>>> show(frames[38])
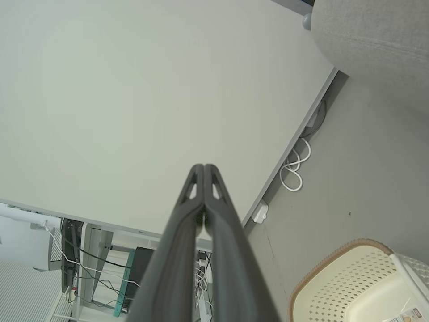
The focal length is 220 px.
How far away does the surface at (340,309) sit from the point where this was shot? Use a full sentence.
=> Measured from the camera, the surface at (340,309) is 50.0 cm away.
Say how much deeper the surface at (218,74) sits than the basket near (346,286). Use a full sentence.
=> The depth of the surface at (218,74) minus the depth of the basket near (346,286) comes out to 18.0 cm.
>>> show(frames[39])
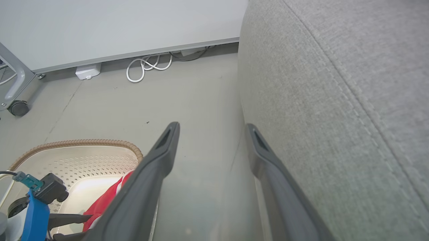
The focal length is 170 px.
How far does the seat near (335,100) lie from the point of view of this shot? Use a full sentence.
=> The camera depth at the seat near (335,100) is 10.9 cm.
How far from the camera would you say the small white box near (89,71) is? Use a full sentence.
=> Seen from the camera, the small white box near (89,71) lies at a depth of 67.7 cm.
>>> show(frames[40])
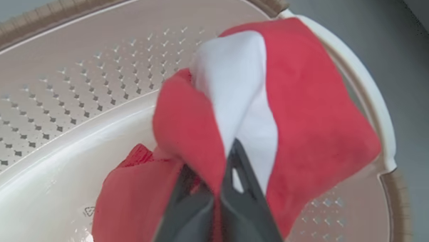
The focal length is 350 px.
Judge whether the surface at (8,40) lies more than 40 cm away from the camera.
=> no
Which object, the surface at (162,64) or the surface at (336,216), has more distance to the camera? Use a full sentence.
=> Of the surface at (162,64) and the surface at (336,216), the more remote from the camera is the surface at (162,64).
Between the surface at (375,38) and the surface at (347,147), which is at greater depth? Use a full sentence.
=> Looking at the surface at (375,38) and the surface at (347,147), the one further back is the surface at (375,38).
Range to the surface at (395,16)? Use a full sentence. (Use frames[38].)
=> The surface at (395,16) is at a depth of 19.9 cm.
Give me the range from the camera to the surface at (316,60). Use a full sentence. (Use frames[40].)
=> Along the camera's viewing axis, the surface at (316,60) is 12.1 cm out.
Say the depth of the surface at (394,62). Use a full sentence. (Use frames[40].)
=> Looking through the camera, the surface at (394,62) is about 40.5 cm away.
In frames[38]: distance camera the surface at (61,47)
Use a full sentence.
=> Along the camera's viewing axis, the surface at (61,47) is 57.2 cm out.
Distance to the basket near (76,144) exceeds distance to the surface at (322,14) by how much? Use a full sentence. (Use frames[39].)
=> The basket near (76,144) sits deeper in the scene than the surface at (322,14), by 16.8 cm.
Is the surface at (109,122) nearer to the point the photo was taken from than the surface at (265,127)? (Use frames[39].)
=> no
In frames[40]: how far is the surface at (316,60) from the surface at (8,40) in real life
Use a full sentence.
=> The distance of the surface at (8,40) from the surface at (316,60) is about 16.2 cm.
